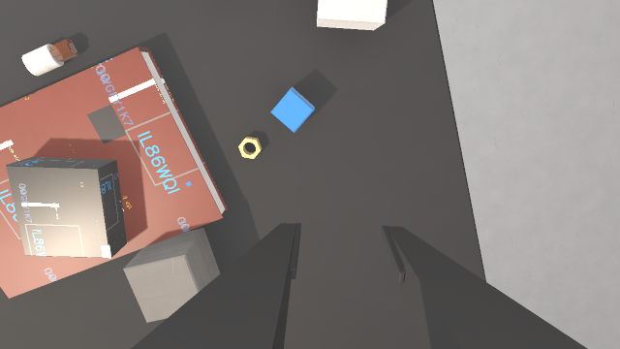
> the depth at pixel (464,108)? Answer in a sentence.
In this image, the depth of pixel (464,108) is roughly 1066 millimetres.
> is the nut @ (245,151) further away than 630 millimetres from cam
True or false?
False
> Could you check if pixel (332,125) is closer to the camera than 200 millimetres? True or false?
False
> Can you estimate how far the nut @ (245,151) is from the cube @ (293,110)? Answer in a sentence.
The real-world distance between the cube @ (293,110) and the nut @ (245,151) is approximately 58 millimetres.
> Estimate depth: the plug @ (49,56). Answer in a sentence.
Seen from the camera, the plug @ (49,56) lies at a depth of 266 millimetres.
> Give an estimate of the distance between the box @ (68,206) and pixel (521,220). Answer in a sentence.
The vector from the box @ (68,206) to pixel (521,220) has a length of 1269 millimetres.
> The box @ (68,206) is how far from the camera? Answer in a sentence.
In camera coordinates, the box @ (68,206) has a depth of 264 millimetres.
> i need the depth for the block @ (170,272)
Answer in a sentence.
The block @ (170,272) sits 274 millimetres from the camera.
